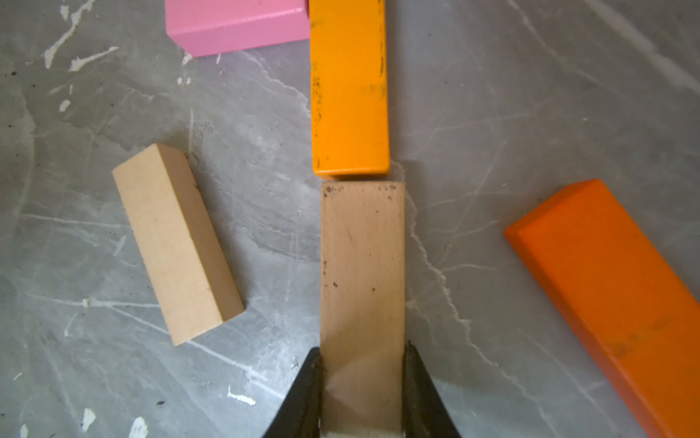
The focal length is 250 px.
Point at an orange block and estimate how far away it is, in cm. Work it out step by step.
Pixel: (347, 88)
Edge pixels: (311, 89), (387, 87)
Span in the image = sqrt((387 - 311)^2 + (89 - 87)^2) = 76 px
True span: about 2.9 cm
Distance = focal length * true span / span in the image = 250 * 2.9 / 76 = 9.5 cm
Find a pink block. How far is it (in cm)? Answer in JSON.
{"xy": [239, 26], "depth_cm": 9.9}
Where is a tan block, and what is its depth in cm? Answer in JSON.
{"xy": [361, 266], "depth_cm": 8.3}
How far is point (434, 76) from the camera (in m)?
0.099
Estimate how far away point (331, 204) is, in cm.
8.5
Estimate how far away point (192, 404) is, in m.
0.113
